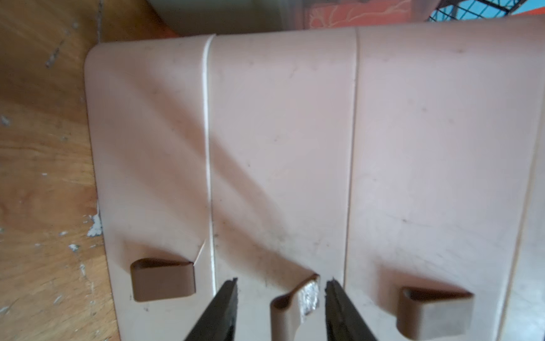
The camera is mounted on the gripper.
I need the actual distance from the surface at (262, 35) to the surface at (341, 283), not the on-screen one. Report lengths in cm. That's roughly 12.9 cm.
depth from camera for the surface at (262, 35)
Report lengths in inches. I'd say 4.2 in.
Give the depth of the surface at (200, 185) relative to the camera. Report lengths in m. Close to 0.120 m.
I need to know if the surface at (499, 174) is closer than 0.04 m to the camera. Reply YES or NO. NO.
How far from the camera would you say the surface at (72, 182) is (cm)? Depth: 12.1 cm.
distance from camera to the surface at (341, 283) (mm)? Approximately 114 mm.
